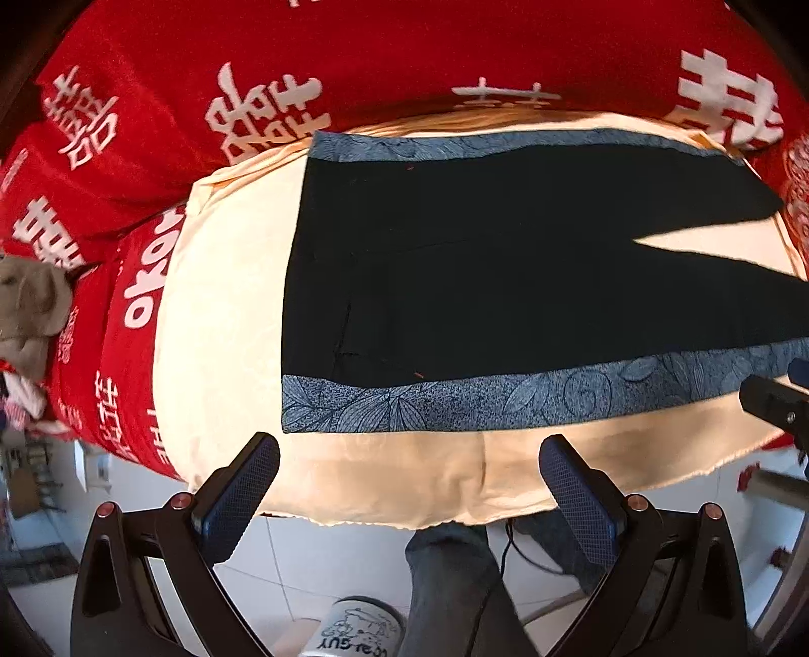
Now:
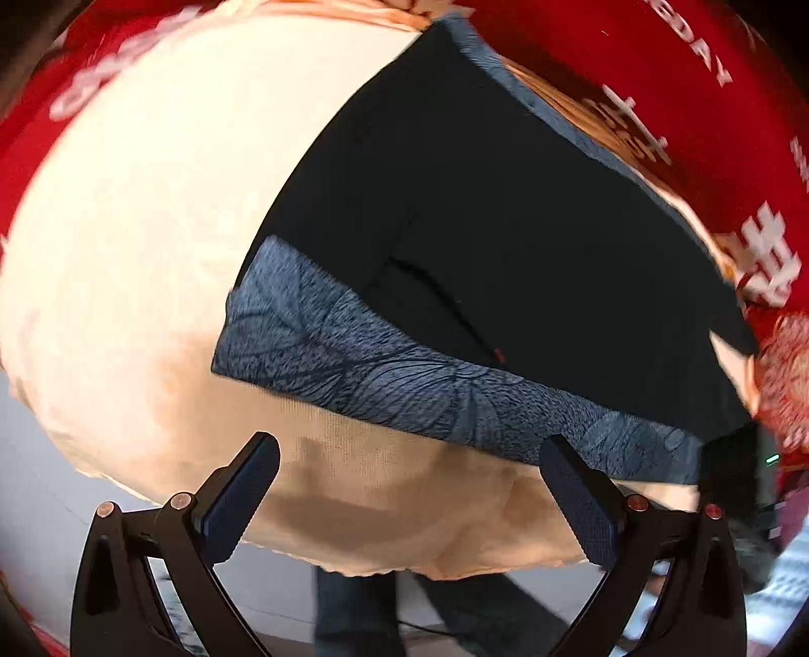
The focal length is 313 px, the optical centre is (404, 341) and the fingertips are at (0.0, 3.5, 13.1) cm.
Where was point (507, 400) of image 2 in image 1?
[423, 400]
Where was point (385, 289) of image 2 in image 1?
[345, 369]
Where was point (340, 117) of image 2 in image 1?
[291, 268]
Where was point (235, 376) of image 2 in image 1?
[291, 431]
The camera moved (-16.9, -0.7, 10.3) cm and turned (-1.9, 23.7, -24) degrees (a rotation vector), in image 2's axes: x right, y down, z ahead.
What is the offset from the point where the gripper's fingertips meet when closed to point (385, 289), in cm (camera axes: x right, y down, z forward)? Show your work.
Same point in image 1: (345, 369)
Lens distortion: small
Corrected for the turn = (345, 369) rotated by (1.9, -23.7, 24) degrees = (189, 301)
Parallax in x = 189 − 385 = -196 px
Pixels from centre = 189 − 404 = -215 px
Depth = (focal length × move right − pixels from centre × move ahead) / parallax = (313 × (-16.9) − (-215) × 10.3) / (-196) = (-5289.7 − (-2214.5)) / (-196) = -3075.2 / (-196) = 15.7 cm
Right of the camera = (x − centre x) × depth / focal length = (385 − 404) × 15.7 / 313 = -1.0 cm
Down from the camera = (y − centre y) × depth / focal length = (289 − 341) × 15.7 / 313 = -2.6 cm
Offset = (right, down, depth) − fingertips = (-1.0, -2.6, 15.7) − (0.0, 3.5, 13.1) = (-1.0, -6.1, 2.6) cm
Would closing now pinch that exact spot? no
